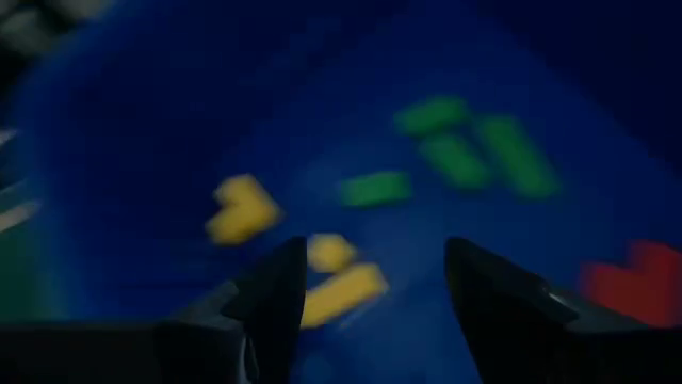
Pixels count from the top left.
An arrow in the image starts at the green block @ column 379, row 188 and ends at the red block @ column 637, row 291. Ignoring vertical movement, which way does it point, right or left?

right

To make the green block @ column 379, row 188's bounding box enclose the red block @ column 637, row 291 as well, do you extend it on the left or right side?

right

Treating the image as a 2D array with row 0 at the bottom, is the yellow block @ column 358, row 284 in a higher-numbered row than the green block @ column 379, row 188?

no

